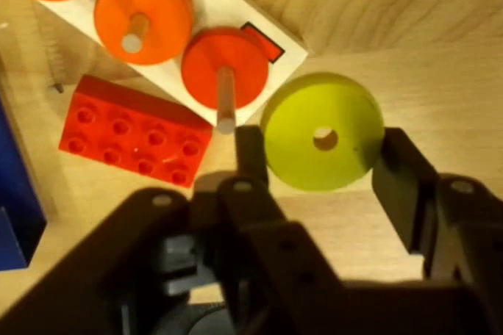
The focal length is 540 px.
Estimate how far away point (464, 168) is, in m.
0.272
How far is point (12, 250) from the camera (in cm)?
25.5
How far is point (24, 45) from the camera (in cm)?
24.4
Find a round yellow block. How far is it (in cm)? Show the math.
Pixel: (320, 105)
Edges: (314, 74), (333, 189)
Apparent size = √((333 − 314)² + (189 − 74)²) = 117 px
Real size ≈ 3.6 cm
Distance from the camera = focal length × real size / apparent size = 540 × 3.6 / 117 = 16.6 cm
